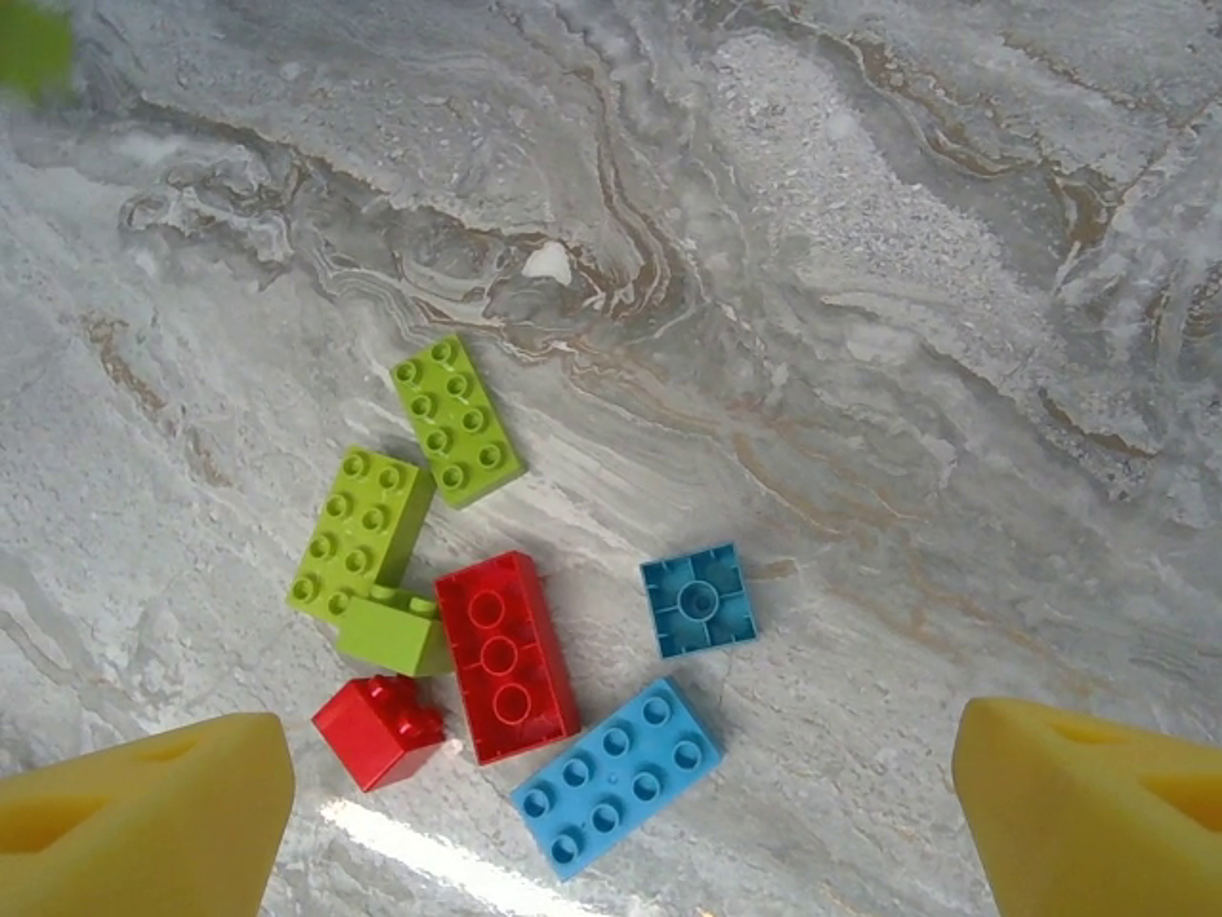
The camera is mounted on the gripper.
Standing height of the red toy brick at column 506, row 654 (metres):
0.023
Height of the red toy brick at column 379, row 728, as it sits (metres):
0.031
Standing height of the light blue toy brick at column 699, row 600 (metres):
0.022
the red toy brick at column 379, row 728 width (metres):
0.032
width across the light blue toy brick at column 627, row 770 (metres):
0.031
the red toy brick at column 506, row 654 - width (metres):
0.035
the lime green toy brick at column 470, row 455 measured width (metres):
0.029
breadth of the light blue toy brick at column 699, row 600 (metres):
0.031
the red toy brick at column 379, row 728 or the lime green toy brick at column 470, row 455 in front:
red toy brick
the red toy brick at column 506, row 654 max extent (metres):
0.063
